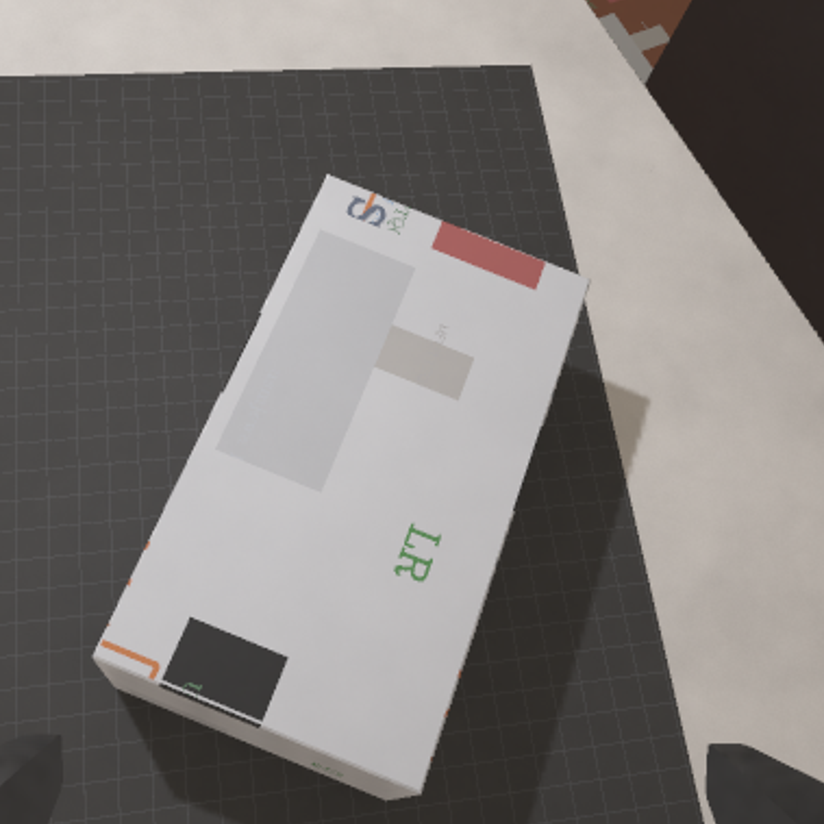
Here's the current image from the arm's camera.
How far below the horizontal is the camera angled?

68°.

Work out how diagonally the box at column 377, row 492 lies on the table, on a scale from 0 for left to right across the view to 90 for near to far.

70°.

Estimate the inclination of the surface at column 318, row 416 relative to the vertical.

90°.

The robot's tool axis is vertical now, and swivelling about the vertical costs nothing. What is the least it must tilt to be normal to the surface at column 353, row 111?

0°.

